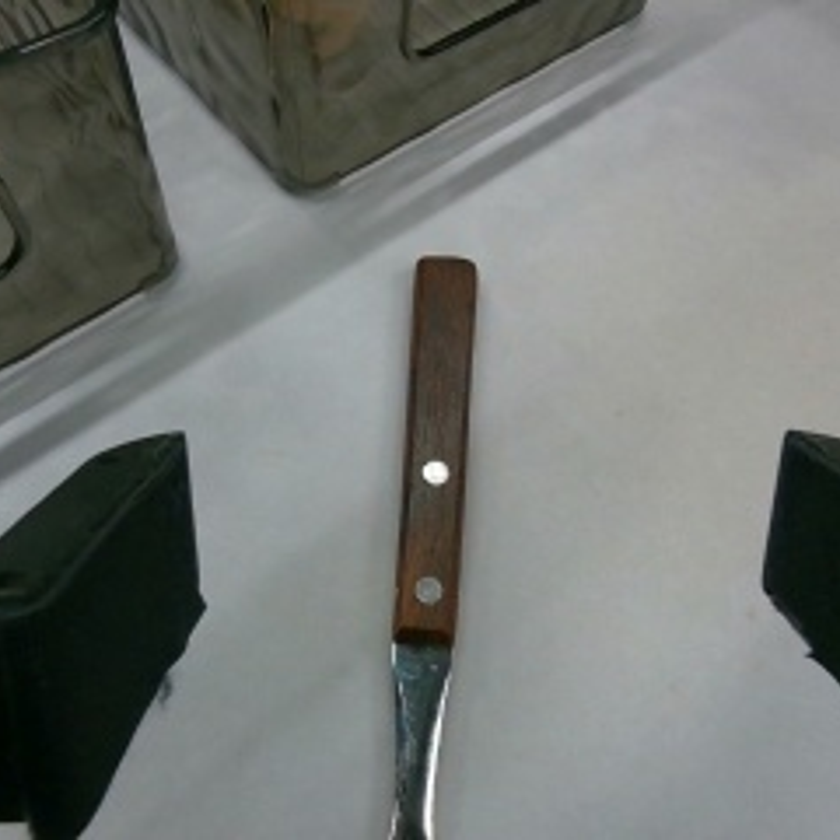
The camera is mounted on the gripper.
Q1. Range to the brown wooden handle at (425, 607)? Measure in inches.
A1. 6.3

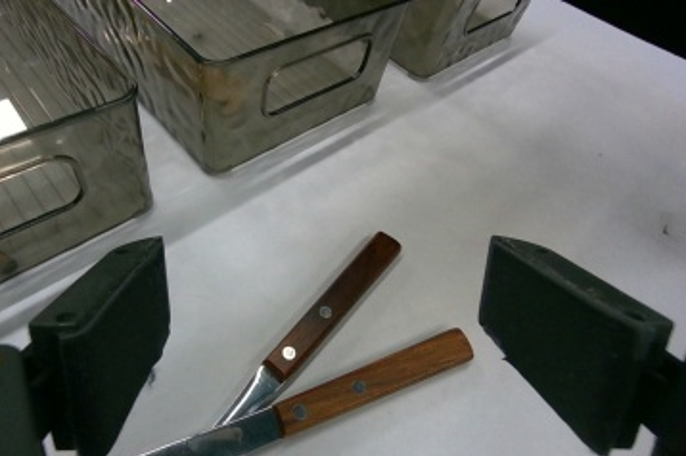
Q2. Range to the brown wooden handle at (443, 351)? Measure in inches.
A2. 7.5

